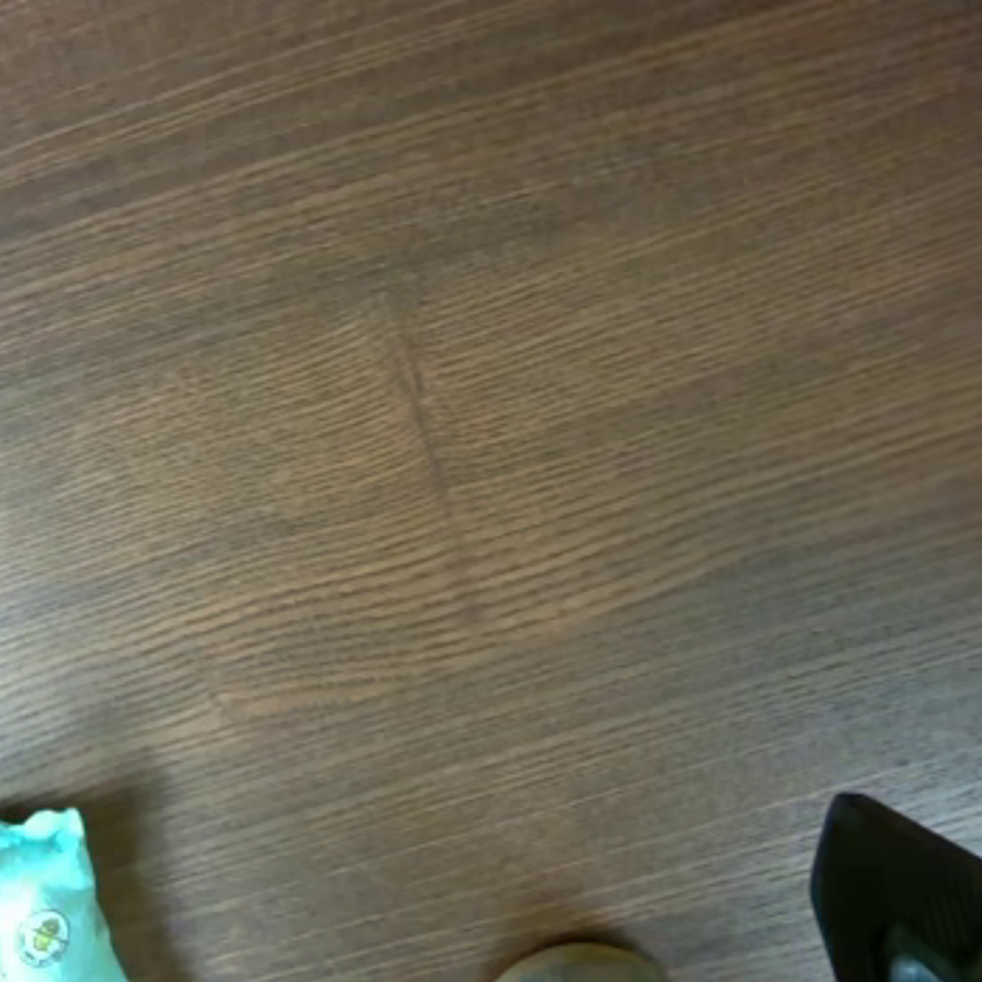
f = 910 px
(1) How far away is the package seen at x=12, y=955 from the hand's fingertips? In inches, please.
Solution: approx 6.4 inches
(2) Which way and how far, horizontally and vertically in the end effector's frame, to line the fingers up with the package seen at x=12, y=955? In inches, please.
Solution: 3.4 inches to the left and 4.5 inches down
